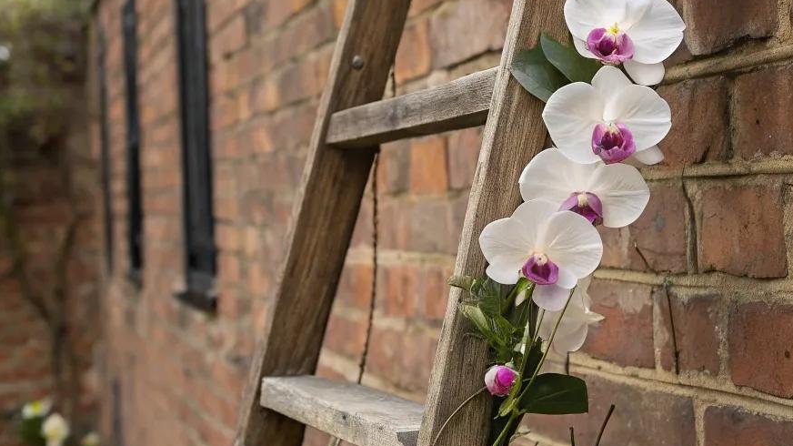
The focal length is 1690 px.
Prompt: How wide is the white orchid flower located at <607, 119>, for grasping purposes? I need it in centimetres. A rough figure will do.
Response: 9

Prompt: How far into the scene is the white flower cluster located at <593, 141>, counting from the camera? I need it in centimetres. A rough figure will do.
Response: 115

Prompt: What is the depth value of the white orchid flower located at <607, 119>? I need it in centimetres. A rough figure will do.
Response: 115

